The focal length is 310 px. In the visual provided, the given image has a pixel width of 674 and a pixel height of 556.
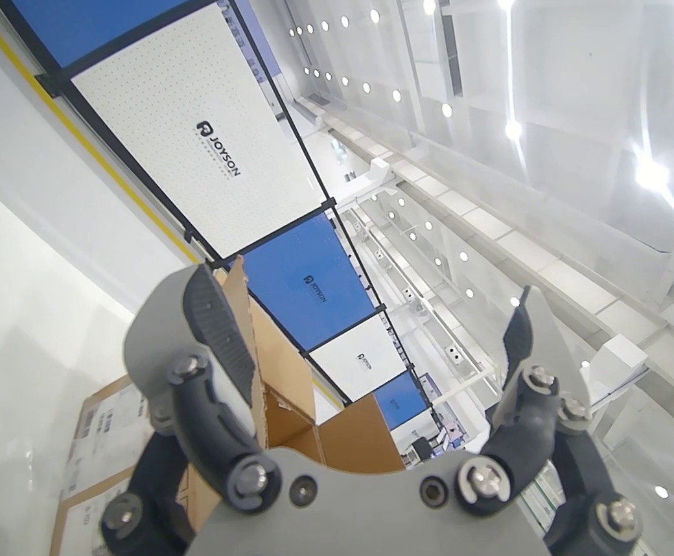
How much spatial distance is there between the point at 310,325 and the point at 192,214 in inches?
63.50

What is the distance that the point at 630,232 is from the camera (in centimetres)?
403.6

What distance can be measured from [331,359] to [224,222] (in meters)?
2.092

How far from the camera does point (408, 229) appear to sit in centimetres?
786.9

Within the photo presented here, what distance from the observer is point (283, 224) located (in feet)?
8.672

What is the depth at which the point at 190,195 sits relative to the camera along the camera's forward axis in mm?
2312

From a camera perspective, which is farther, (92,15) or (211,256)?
(211,256)

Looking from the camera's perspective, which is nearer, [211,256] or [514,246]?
[211,256]

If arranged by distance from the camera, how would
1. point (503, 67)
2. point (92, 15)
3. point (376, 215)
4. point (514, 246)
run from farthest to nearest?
point (376, 215) → point (514, 246) → point (503, 67) → point (92, 15)

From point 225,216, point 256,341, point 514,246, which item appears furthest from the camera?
point 514,246

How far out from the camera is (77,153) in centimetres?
180.5

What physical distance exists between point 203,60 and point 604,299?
5.870m

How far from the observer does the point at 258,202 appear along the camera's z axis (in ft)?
8.140

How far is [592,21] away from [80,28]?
16.562 ft

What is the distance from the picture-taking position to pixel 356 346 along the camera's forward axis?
378.0 cm

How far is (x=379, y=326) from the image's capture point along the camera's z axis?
3.699 m

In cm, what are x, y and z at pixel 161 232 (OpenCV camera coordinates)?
(-121.7, -31.8, 223.6)

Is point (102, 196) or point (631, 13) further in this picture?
point (631, 13)

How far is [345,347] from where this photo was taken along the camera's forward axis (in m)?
3.734

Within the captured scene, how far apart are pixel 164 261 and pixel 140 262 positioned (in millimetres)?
228

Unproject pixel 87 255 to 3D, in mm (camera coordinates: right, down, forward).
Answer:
(-1163, -104, 1505)

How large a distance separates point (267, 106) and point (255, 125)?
0.152 metres

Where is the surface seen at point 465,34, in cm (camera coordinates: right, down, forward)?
(209.0, -402.9, 470.8)
